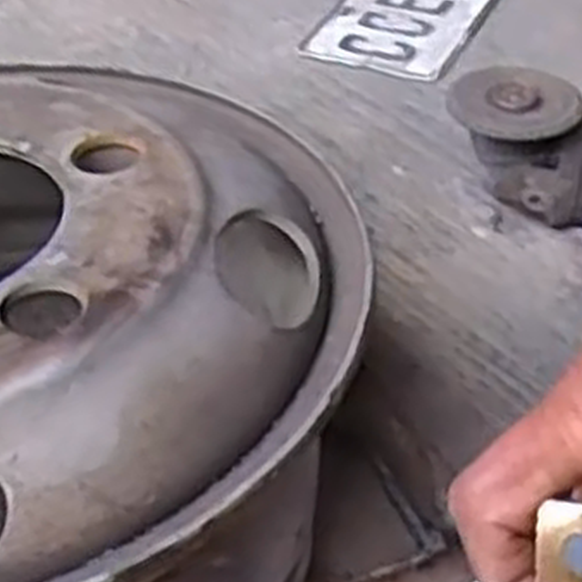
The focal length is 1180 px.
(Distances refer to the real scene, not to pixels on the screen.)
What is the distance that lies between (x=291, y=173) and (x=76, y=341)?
20.8 cm

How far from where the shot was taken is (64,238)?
0.54 m

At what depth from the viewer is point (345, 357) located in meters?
0.52

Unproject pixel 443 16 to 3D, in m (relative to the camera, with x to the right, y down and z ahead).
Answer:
(0.146, -0.264, 1.141)

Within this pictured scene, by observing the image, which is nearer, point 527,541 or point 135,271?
point 527,541

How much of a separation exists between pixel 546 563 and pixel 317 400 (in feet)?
0.74

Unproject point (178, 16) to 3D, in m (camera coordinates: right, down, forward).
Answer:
(-0.114, -0.276, 1.185)

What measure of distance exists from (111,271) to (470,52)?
0.67m

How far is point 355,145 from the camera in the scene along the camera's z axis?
3.235 ft

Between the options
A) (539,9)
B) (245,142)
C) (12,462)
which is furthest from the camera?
(539,9)

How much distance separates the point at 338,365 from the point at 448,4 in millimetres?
725

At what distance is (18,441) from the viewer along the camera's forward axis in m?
0.45

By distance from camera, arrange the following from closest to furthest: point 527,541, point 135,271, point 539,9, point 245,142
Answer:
point 527,541
point 135,271
point 245,142
point 539,9

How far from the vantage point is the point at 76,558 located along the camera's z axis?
0.44 metres

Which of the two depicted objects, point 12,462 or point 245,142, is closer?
point 12,462

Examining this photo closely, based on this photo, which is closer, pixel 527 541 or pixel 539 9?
pixel 527 541

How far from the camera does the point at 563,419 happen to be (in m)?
0.29

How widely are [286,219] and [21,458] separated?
0.20 metres

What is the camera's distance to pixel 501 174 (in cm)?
85.5

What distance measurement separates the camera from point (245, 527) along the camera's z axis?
54.6 centimetres

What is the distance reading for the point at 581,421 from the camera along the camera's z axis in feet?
0.94

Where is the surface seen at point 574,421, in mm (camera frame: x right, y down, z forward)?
(68, 31, 287)

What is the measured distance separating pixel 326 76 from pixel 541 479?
0.83 meters
